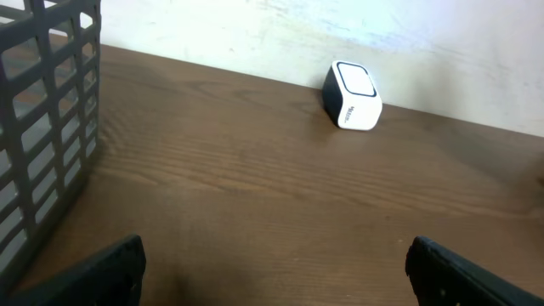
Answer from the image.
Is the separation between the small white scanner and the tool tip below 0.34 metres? no
